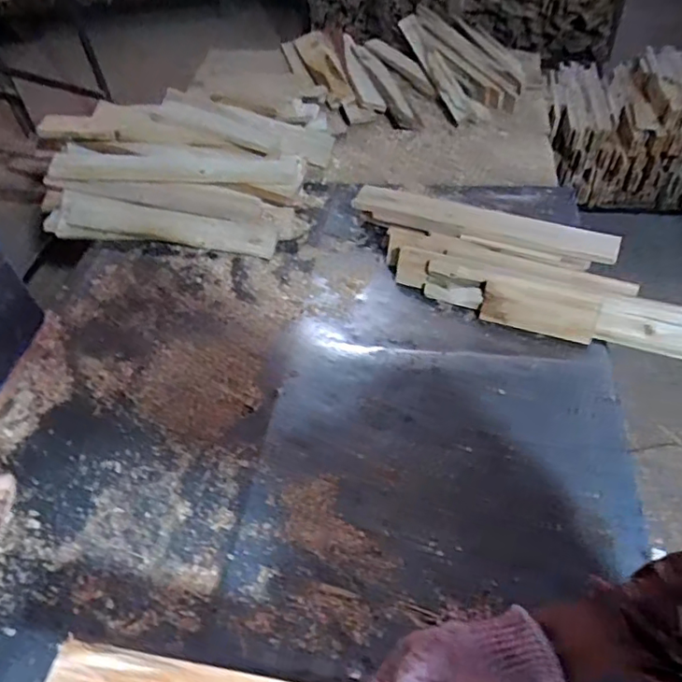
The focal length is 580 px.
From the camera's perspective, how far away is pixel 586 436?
0.812 meters

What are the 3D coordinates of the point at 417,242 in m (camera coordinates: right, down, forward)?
(0.137, -0.178, 1.040)

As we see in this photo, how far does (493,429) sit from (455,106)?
33.34 inches

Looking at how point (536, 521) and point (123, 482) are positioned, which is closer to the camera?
point (536, 521)

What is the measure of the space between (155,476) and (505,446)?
501 millimetres

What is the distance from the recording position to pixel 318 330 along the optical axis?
0.996 meters

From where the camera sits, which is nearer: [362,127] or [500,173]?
[500,173]

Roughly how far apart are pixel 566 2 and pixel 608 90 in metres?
0.408

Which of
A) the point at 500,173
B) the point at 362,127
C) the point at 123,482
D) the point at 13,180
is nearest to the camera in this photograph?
the point at 123,482

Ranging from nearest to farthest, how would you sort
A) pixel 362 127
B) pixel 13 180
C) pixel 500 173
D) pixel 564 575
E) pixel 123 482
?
pixel 564 575
pixel 123 482
pixel 500 173
pixel 362 127
pixel 13 180

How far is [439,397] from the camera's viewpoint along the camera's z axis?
2.866 feet

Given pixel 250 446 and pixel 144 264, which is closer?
pixel 250 446

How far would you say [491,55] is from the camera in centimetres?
141.6

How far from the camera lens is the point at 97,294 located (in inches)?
42.79

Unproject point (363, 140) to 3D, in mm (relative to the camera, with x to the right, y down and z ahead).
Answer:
(53, -468, 1347)

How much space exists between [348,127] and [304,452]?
0.856m

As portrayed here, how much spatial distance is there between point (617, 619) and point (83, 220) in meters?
1.139

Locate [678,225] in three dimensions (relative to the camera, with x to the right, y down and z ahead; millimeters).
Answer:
(1067, -365, 1822)

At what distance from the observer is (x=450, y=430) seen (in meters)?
0.836

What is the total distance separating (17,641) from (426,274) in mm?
782

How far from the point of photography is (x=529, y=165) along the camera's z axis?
1.262 metres

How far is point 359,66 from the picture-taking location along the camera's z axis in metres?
1.495

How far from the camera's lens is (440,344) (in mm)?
946
